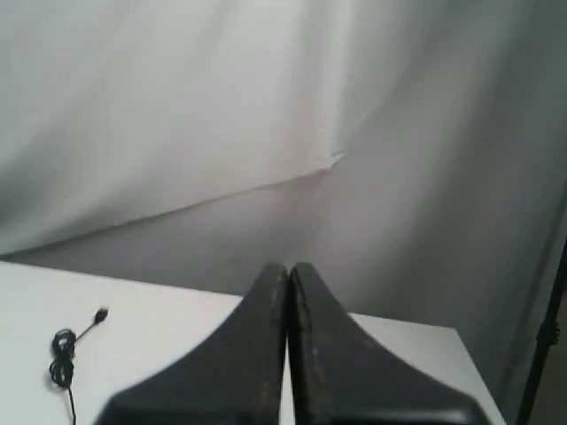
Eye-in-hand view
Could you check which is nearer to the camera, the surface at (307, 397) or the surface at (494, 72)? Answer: The surface at (307, 397)
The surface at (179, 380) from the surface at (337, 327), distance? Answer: Approximately 1.2 in
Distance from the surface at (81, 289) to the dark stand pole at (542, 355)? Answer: Approximately 33.4 in
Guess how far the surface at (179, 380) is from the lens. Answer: Approximately 2.4 in
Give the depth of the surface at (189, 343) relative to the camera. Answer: Approximately 25.5 in
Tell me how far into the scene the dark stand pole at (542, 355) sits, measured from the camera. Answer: Approximately 32.7 in
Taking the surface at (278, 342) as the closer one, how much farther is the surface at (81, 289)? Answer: Approximately 26.6 in
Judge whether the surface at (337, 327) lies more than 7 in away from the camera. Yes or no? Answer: No
